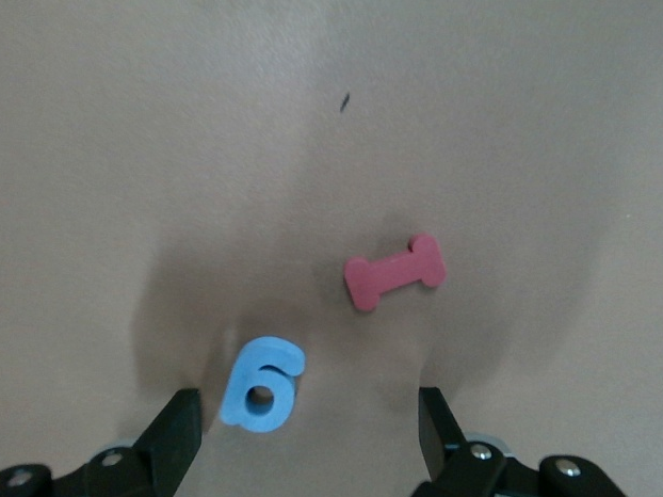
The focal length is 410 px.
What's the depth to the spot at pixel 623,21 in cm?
13.0 cm

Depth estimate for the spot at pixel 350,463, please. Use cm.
15.7 cm

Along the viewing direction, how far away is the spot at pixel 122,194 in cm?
13.6 cm

